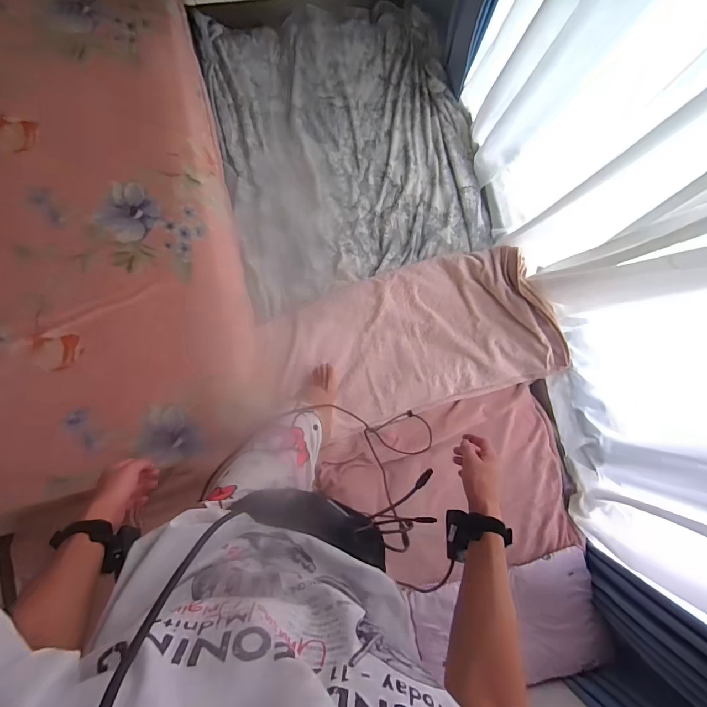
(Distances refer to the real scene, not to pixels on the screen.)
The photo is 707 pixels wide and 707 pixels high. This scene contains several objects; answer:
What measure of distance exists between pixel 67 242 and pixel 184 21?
28.41 inches

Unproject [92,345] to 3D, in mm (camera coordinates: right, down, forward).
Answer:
(-623, -22, 995)

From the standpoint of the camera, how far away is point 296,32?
1.55 meters

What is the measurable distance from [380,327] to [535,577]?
103.0 centimetres

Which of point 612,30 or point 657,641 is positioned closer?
point 612,30

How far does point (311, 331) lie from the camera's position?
140.6 centimetres

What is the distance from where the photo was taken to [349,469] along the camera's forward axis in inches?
55.27

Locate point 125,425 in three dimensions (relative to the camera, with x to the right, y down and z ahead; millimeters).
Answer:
(-533, 167, 976)

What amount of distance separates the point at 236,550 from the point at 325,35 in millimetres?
1800

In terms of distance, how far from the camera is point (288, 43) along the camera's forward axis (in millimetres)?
1551

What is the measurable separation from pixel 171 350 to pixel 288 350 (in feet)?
1.43

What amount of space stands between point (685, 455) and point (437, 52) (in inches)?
65.68

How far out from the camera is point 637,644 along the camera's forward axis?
122.3 centimetres

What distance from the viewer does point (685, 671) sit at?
105.3 centimetres

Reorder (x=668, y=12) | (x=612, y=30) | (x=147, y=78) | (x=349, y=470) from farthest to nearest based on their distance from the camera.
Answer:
(x=349, y=470) → (x=147, y=78) → (x=612, y=30) → (x=668, y=12)

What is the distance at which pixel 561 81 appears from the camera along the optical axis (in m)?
1.12

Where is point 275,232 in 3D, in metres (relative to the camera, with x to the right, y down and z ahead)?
(-0.281, -0.441, 1.490)

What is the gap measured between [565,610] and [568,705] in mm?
307

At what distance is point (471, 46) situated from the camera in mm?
1416

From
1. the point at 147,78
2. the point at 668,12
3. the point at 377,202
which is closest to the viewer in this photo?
the point at 668,12

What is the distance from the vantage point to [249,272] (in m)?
1.45

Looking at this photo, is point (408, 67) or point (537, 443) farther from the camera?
point (408, 67)
